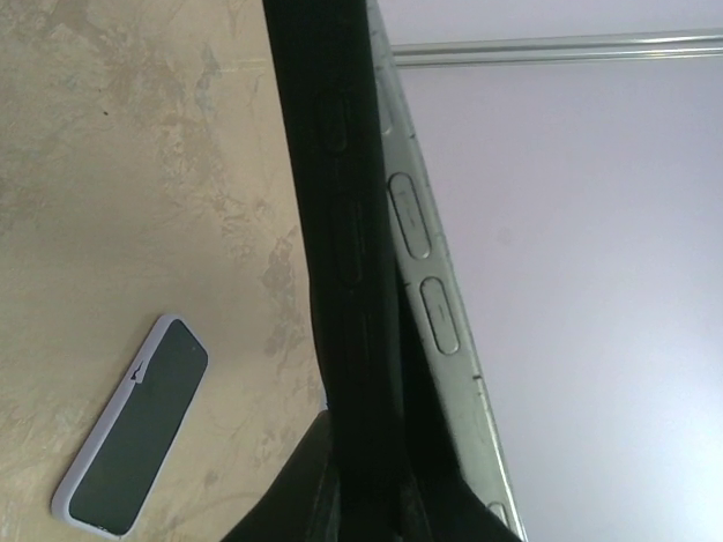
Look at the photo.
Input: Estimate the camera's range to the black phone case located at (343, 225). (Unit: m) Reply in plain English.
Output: Close to 0.059 m.
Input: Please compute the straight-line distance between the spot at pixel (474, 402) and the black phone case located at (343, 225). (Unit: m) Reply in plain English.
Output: Approximately 0.035 m.
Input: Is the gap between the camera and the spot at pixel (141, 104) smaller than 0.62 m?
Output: Yep
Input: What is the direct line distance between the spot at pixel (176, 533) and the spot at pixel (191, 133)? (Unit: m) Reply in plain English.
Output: About 0.343 m, straight-line.
